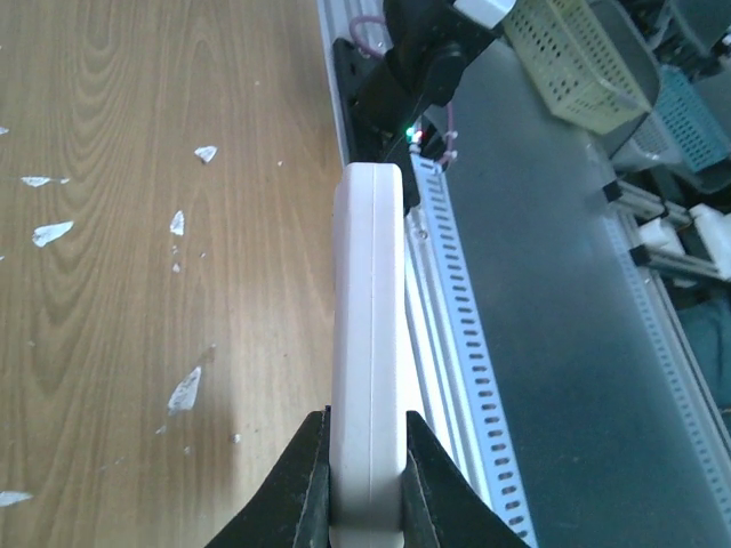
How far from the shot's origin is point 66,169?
26.9 centimetres

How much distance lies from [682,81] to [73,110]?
1.441m

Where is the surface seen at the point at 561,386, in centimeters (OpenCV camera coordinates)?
(20.0, 10.9, 45.1)

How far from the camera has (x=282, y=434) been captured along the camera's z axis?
0.276 m

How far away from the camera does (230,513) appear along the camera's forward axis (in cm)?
24.2

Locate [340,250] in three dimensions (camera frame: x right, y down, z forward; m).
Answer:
(-0.004, -0.005, 0.079)

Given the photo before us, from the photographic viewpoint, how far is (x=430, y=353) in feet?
1.222

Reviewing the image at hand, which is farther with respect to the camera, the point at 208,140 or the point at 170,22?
the point at 170,22

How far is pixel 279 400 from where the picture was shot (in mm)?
284

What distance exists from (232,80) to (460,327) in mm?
291

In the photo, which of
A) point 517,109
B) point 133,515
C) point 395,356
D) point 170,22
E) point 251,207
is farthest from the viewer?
point 517,109

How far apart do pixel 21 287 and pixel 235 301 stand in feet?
0.376

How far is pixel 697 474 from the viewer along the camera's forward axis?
1.726 feet

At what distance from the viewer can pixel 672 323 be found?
0.664m

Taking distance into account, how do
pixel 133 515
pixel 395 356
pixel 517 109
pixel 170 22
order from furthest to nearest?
pixel 517 109 → pixel 170 22 → pixel 133 515 → pixel 395 356

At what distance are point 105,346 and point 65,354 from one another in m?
0.019

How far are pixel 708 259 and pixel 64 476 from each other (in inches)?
38.89

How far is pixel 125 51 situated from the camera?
0.327 m

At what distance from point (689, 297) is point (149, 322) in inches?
34.81

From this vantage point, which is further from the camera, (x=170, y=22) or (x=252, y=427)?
(x=170, y=22)

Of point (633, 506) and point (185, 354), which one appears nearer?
point (185, 354)

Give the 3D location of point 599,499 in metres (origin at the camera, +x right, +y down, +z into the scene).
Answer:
(0.219, 0.206, 0.413)

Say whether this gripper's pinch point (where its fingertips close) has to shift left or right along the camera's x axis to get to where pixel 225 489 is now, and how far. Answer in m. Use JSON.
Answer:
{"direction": "left", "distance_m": 0.077}

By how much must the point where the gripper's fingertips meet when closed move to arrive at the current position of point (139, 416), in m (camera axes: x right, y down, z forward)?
(-0.120, 0.039, 0.142)

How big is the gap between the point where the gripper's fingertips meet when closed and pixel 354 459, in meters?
0.031

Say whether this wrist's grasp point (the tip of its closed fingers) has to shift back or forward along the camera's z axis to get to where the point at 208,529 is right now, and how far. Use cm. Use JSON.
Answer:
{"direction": "forward", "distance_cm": 13.8}

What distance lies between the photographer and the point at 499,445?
0.373m
